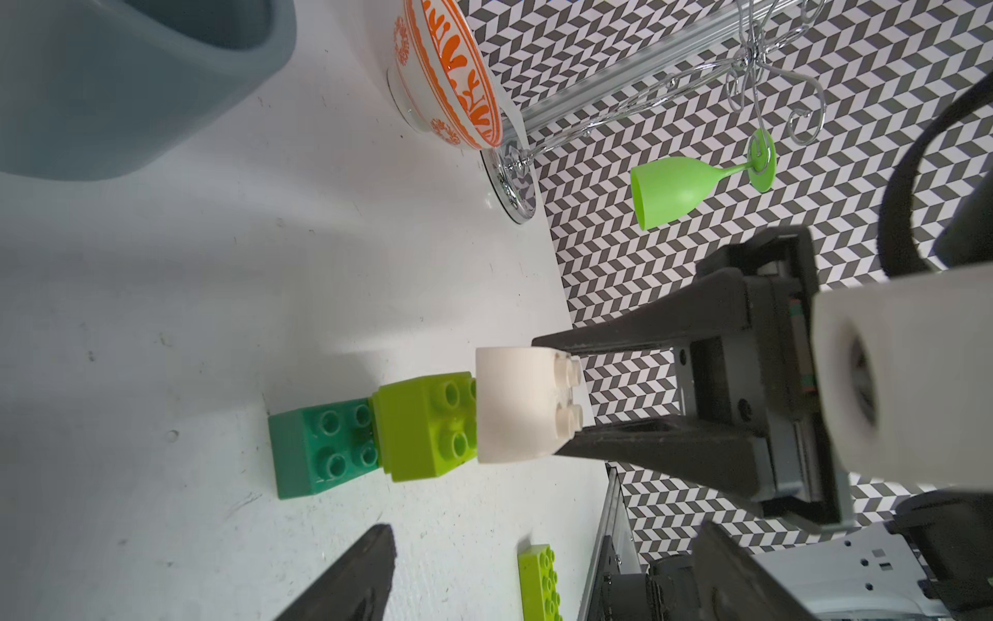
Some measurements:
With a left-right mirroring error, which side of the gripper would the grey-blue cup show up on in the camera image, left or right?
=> right
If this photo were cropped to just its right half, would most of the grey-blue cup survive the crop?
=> no
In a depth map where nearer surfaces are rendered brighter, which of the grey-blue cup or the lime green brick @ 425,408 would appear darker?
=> the lime green brick
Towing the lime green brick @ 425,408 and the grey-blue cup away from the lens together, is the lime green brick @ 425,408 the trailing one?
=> no
